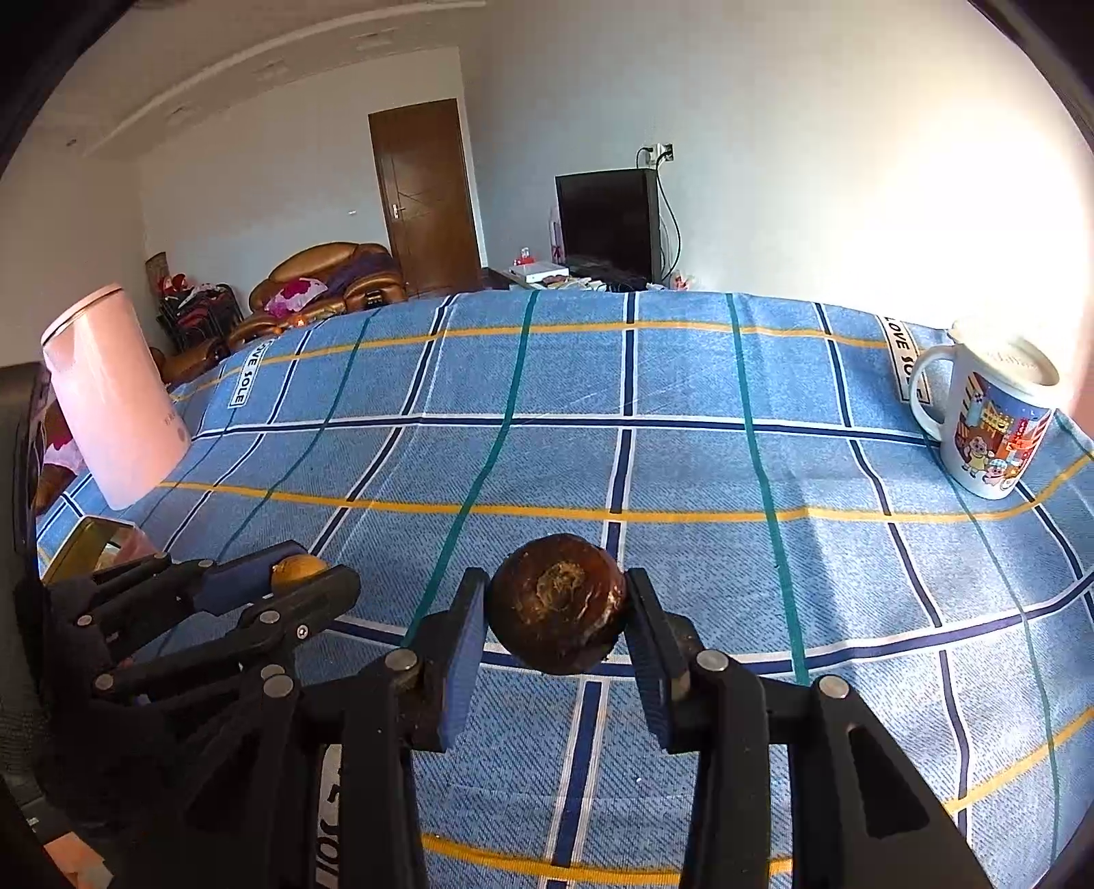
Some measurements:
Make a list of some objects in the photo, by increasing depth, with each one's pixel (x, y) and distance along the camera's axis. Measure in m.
1. black television: [610, 223], 1.471 m
2. white box: [534, 273], 1.958 m
3. pink pillow: [295, 295], 2.696 m
4. brown leather sofa: [385, 284], 2.823 m
5. brown wooden door: [420, 165], 3.170 m

